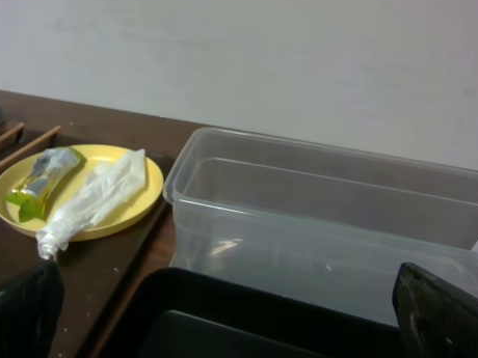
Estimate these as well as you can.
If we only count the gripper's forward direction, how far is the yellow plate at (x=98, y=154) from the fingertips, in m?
0.357 m.
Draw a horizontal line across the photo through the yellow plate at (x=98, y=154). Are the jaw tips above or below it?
Below.
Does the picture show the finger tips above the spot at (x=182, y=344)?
Yes.
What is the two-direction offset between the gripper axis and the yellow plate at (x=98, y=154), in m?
Left 0.175 m, down 0.101 m.
